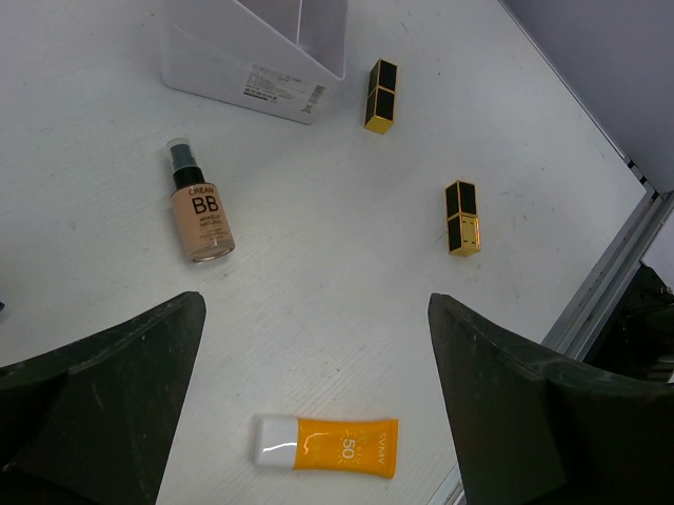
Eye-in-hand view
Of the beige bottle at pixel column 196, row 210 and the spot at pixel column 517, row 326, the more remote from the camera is the spot at pixel column 517, row 326.
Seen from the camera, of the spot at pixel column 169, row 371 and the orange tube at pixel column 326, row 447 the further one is the orange tube at pixel column 326, row 447.
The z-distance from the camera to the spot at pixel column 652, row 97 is 22.4 inches.
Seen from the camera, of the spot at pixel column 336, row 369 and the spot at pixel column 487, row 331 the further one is the spot at pixel column 336, row 369.
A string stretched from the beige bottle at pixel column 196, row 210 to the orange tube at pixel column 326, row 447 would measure 7.9 inches.
